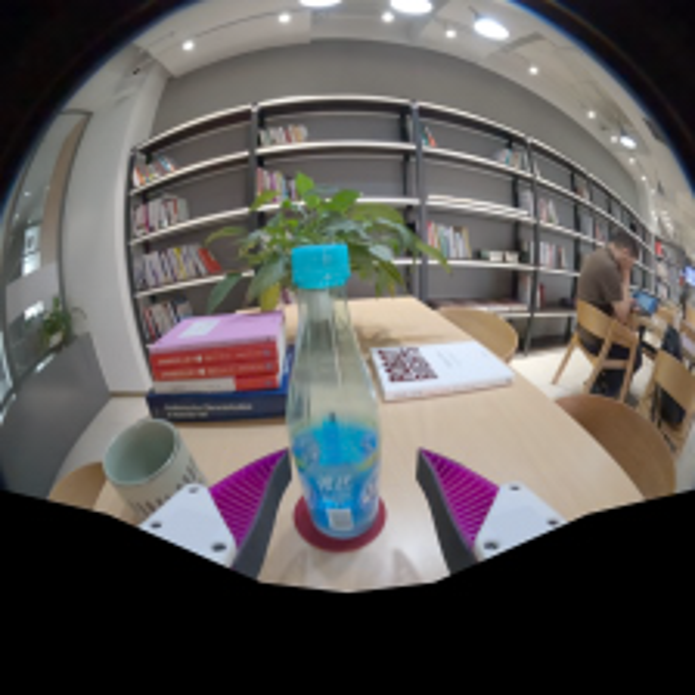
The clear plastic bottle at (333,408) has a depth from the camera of 6 inches.
